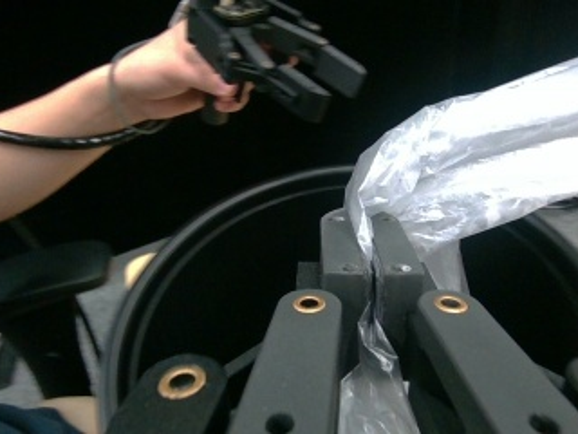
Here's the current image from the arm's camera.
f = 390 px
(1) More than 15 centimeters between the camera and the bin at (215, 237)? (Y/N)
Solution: Y.
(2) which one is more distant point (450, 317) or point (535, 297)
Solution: point (535, 297)
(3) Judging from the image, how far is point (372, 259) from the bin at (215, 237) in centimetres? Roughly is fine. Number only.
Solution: 20
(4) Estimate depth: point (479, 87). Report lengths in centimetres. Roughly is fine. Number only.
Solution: 150
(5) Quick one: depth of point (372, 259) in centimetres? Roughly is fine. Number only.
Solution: 9
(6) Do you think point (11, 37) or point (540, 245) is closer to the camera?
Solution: point (540, 245)
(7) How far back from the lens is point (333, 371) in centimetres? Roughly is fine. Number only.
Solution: 6
